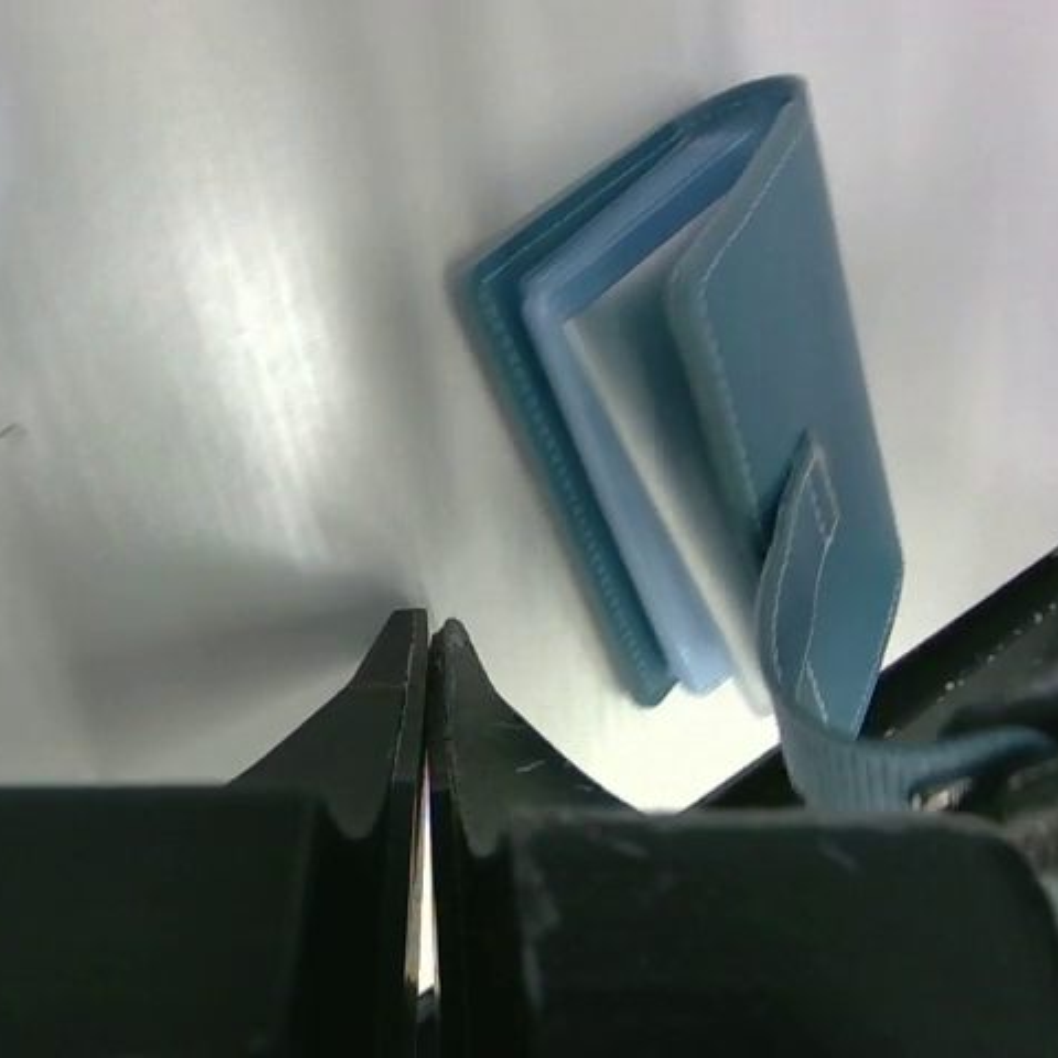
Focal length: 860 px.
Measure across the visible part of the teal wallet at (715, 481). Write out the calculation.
True span ≈ 6.5 cm
Opposite edges: (567, 533), (873, 427)
Span in pixels = √((873 − 567)² + (533 − 427)²) = 324 px
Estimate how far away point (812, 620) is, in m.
0.135
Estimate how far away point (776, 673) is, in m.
0.114
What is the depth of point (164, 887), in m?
0.032
